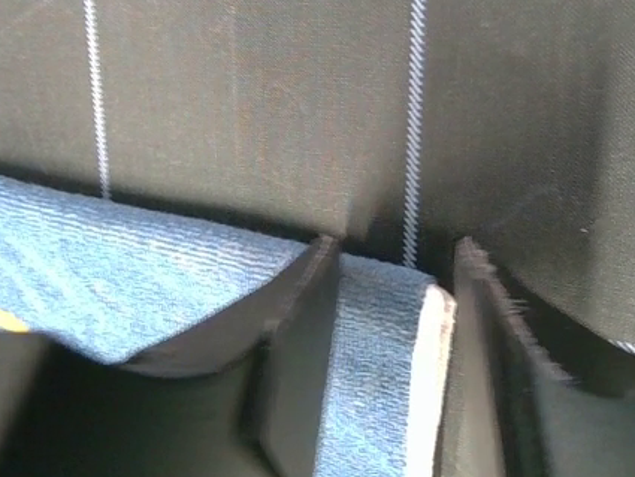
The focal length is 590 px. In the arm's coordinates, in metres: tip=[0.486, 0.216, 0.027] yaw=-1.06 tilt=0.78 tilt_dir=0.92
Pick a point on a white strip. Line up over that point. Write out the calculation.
White strip: at (100, 162)
Going straight down, the gripper lands at: (409, 246)
Offset right in the image ~ -0.108 m
Offset up in the image ~ 0.017 m
Image right, in the arm's axes = (cos(yaw), sin(yaw)) = (cos(-1.06), sin(-1.06)) = (0.489, -0.872)
Image up, in the arm's axes = (-sin(yaw), cos(yaw)) = (0.872, 0.489)
Move = offset right * image right + offset up * image up = -0.108 * (0.489, -0.872) + 0.017 * (0.872, 0.489) = (-0.038, 0.102) m
Goal = tip + move = (0.486, 0.216) + (-0.038, 0.102) = (0.448, 0.318) m
Length of the move = sqrt((-0.038)**2 + 0.102**2) = 0.109 m
Lined up before moving (within 0.02 m)? 0.109 >= 0.02, so no
